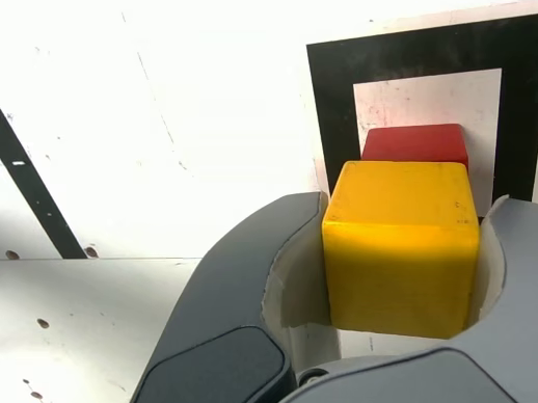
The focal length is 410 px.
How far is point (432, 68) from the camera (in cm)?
16.9
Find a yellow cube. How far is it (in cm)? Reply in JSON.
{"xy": [400, 247], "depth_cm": 10.1}
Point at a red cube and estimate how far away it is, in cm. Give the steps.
Pixel: (415, 142)
Edge pixels: (366, 139), (464, 145)
Apparent size = sqrt((464 - 366)^2 + (145 - 139)^2) = 98 px
Physical size ≈ 4.0 cm
Depth = focal length * physical size / apparent size = 410 * 4.0 / 98 = 16.7 cm
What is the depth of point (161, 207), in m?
0.23
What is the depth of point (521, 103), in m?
0.17
